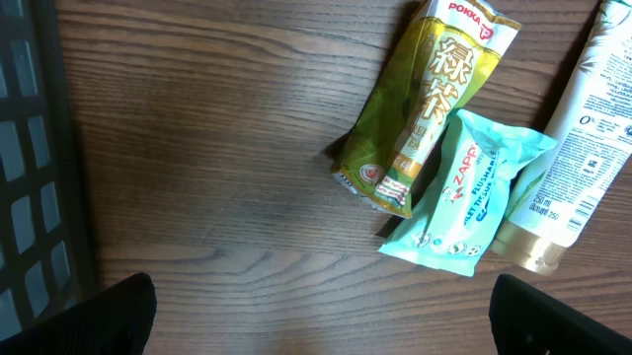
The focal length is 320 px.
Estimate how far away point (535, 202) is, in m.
0.220
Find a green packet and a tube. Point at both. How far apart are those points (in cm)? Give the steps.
Green packet: pixel (441, 240), depth ~ 22.7 cm
Tube: pixel (565, 180), depth ~ 21.3 cm
Gap in the image plane ~ 8.9 cm
Depth gap = 22.7 - 21.3 = 1.4 cm
Straight-line distance = sqrt(gap in the image plane**2 + depth gap**2) = sqrt(8.9**2 + 1.4**2) = 9.0 cm
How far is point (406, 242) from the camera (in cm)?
23.3
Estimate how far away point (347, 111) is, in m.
0.226
